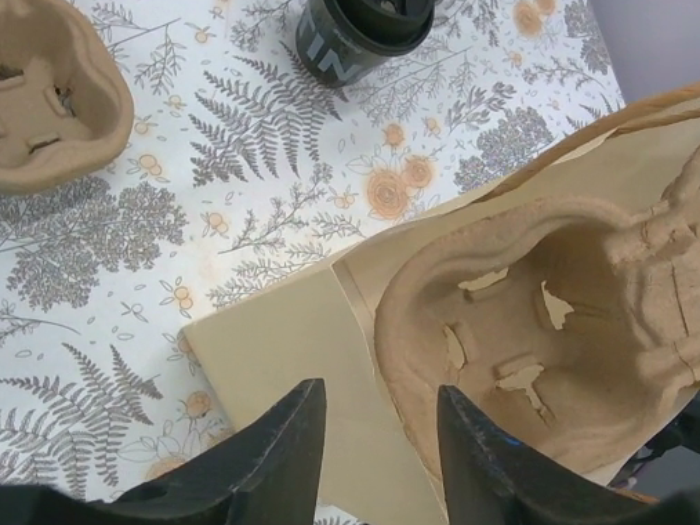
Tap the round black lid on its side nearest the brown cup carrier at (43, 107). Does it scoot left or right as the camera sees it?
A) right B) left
A
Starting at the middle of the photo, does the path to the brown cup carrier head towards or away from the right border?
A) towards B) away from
B
